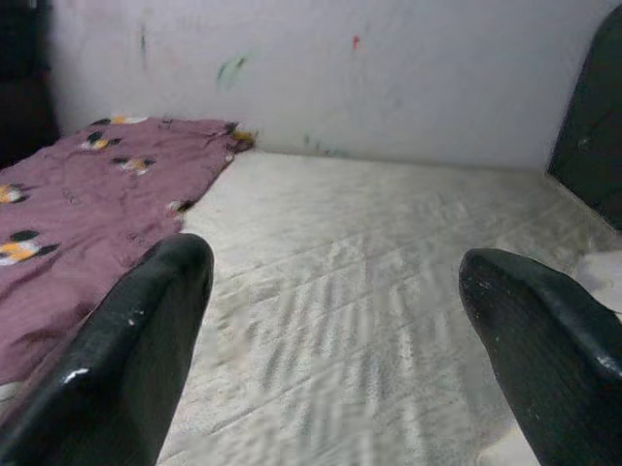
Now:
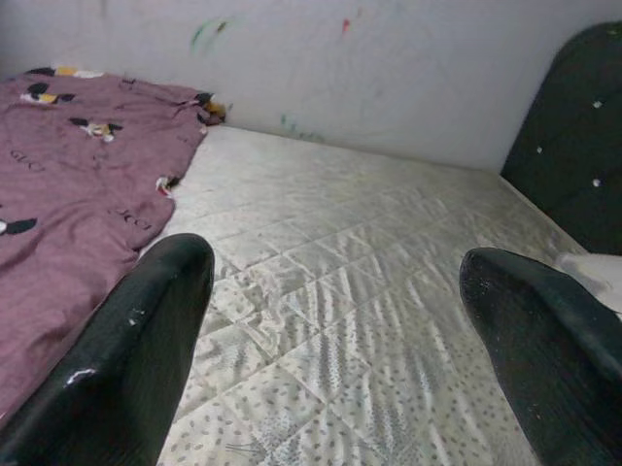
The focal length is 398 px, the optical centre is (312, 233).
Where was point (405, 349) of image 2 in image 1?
[364, 355]
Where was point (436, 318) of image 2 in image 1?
[412, 325]
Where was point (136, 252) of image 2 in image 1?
[131, 266]
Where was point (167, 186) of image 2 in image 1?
[180, 209]
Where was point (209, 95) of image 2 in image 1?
[234, 124]
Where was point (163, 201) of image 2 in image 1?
[171, 222]
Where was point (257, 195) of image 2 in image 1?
[262, 212]
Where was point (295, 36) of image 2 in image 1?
[309, 60]
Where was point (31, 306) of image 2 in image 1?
[28, 312]
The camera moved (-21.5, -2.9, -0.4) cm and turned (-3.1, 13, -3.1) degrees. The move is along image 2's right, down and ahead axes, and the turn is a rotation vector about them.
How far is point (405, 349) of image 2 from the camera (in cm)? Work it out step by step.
Same point in image 1: (364, 355)
Lens distortion: small
With the camera's turn undone = (364, 355) rotated by (3.1, -13, 3.1) degrees = (267, 332)
Parallax in x = 267 - 405 = -138 px
Pixels from centre = 267 - 312 = -45 px
Depth = (focal length * move right - pixels from centre * move ahead) / parallax = (398 * (-21.5) - (-45) * (-0.4)) / (-138) = (-8557 - 18) / (-138) = -8575 / (-138) = 62.1 cm
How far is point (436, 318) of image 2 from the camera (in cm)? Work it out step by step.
Same point in image 1: (412, 325)
Lens distortion: small
With the camera's turn undone = (412, 325) rotated by (3.1, -13, 3.1) degrees = (315, 303)
Parallax in x = 315 - 436 = -121 px
Pixels from centre = 315 - 312 = 3 px
Depth = (focal length * move right - pixels from centre * move ahead) / parallax = (398 * (-21.5) - 3 * (-0.4)) / (-121) = (-8557 - (-1.2)) / (-121) = -8555.8 / (-121) = 70.7 cm
